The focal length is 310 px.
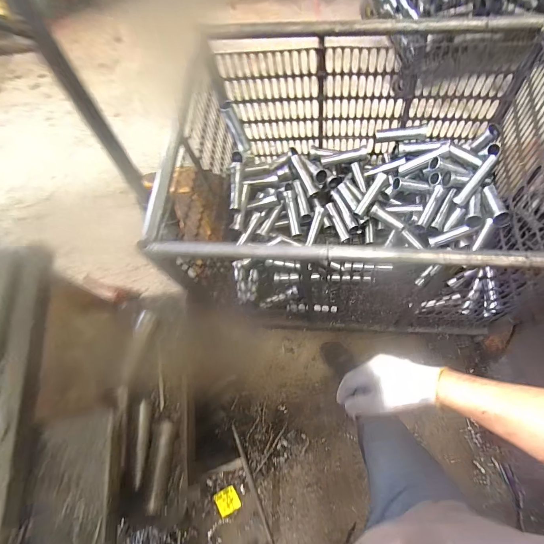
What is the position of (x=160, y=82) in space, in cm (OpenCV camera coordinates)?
(-64.7, -111.6, 217.1)

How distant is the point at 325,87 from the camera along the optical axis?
1158mm

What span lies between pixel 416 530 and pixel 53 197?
2.09 metres

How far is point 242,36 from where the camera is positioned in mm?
1067

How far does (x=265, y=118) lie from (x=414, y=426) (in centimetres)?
131.0

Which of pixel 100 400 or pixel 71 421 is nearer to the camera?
pixel 71 421

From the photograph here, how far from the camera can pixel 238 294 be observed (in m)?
1.27

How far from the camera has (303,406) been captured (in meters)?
1.19

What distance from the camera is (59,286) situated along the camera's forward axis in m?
0.66

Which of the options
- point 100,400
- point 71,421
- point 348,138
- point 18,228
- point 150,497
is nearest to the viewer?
point 71,421

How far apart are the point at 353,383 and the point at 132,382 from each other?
541 mm

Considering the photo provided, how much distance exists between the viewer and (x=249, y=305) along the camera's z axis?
129.1 centimetres

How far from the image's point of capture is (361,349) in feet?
4.06

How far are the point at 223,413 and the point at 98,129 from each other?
3.221 ft

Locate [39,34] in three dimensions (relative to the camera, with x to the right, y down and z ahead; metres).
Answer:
(-0.505, -0.513, 0.844)

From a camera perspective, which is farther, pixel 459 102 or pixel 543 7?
pixel 543 7

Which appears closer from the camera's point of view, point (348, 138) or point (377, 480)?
point (377, 480)

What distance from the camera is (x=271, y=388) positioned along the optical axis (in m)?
1.21

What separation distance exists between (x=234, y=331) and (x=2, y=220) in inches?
52.68

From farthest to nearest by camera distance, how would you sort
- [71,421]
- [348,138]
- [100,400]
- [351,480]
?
1. [348,138]
2. [351,480]
3. [100,400]
4. [71,421]

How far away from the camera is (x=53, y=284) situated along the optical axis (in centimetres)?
64.9

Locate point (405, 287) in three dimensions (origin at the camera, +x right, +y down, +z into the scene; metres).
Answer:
(0.482, 0.062, 1.075)

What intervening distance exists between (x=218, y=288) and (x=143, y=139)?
1.21 m
